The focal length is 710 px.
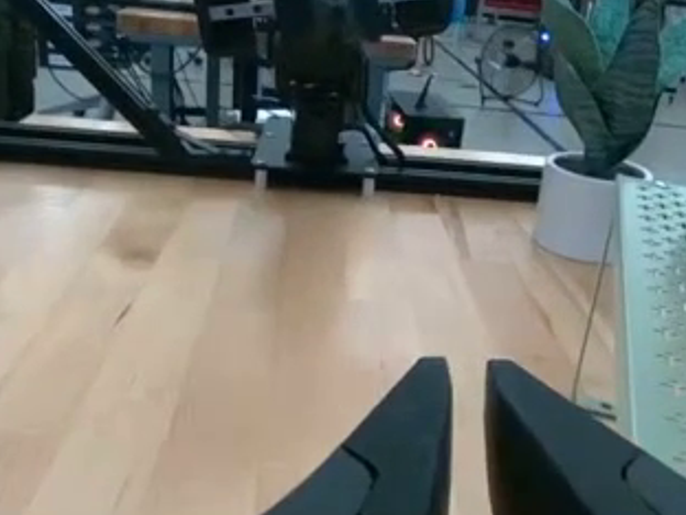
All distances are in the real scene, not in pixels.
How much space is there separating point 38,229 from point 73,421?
0.259 m

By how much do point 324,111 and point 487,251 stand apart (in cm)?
22.3

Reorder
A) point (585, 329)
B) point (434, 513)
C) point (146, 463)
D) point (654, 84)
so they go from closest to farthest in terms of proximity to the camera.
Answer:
point (434, 513) → point (146, 463) → point (585, 329) → point (654, 84)

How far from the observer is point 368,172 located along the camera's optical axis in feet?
2.371

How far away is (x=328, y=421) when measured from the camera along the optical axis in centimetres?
37.7

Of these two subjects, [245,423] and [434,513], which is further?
[245,423]

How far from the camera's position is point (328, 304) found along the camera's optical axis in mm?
500

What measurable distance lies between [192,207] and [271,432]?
13.00 inches

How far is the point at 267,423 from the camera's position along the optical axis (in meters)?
0.372

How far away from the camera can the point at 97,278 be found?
0.510 meters

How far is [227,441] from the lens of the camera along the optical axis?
35.7cm

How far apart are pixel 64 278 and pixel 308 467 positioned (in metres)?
0.254

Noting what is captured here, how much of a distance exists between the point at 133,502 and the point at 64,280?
230 mm

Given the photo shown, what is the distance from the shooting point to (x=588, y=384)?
16.68 inches

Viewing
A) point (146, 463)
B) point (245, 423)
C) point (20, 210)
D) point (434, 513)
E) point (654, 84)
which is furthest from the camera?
point (20, 210)

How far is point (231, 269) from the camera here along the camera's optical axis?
0.537 metres

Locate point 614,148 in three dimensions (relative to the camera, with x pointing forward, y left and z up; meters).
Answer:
(0.589, -0.232, 0.093)

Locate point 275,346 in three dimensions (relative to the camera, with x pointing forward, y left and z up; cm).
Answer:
(44.3, 4.0, -5.5)

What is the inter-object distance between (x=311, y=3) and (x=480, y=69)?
476.5 cm

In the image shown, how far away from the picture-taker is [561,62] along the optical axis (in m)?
0.580

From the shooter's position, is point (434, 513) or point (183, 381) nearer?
point (434, 513)

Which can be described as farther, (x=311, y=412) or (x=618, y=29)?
(x=618, y=29)

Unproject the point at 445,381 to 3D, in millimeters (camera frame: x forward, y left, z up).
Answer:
(94, -14, -17)
